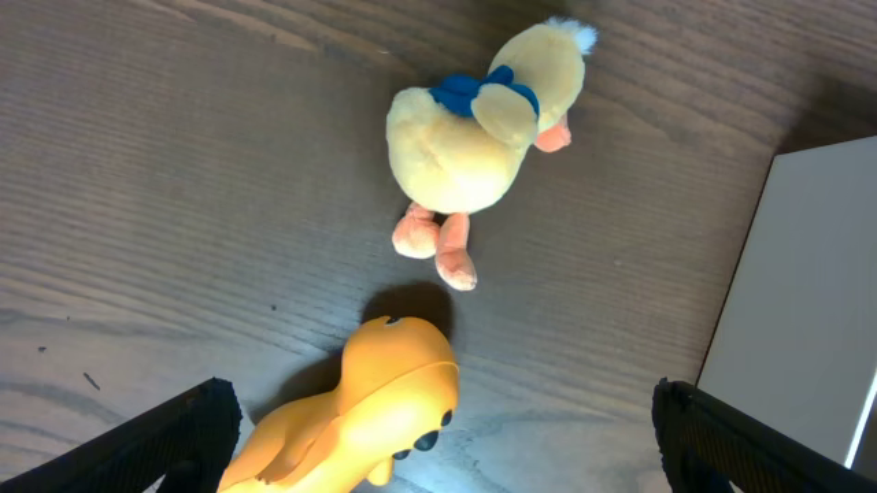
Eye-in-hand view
approach-axis distance from the fingertips to the yellow soft toy @ (467, 123):
139 mm
wrist-cam fingertip alignment to the yellow soft toy @ (467, 123):
12 mm to the right, then 33 mm up
